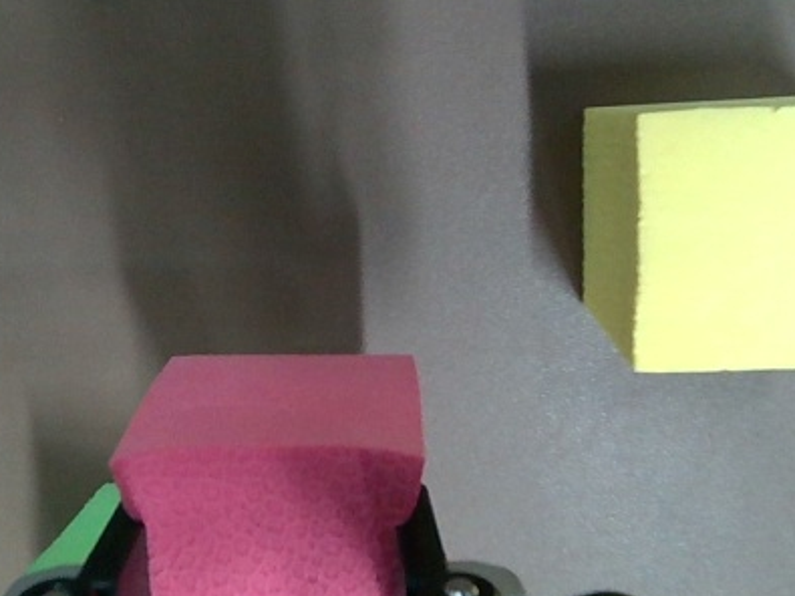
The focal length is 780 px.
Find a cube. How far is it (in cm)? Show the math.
Pixel: (763, 230)
Edge pixels: (767, 99), (767, 367)
Apparent size = 367 - 99 = 268 px
Real size: about 6.0 cm
Depth = focal length * real size / apparent size = 780 * 6.0 / 268 = 17.5 cm
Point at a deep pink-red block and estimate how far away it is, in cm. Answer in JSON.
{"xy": [268, 472], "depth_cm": 14.0}
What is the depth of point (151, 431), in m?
0.15
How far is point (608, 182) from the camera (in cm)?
19.8
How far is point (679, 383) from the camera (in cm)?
23.7
